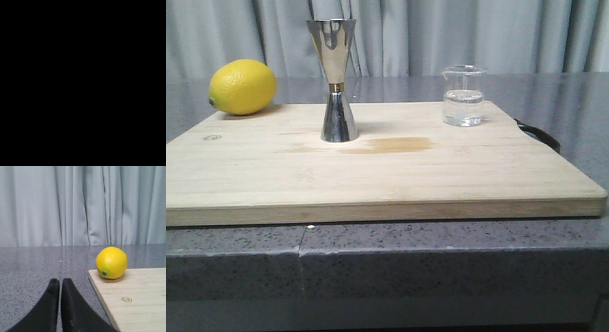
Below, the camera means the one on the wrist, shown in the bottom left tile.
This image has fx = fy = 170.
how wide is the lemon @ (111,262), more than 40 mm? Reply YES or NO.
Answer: YES
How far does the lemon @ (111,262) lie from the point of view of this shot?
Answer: roughly 35.0 cm
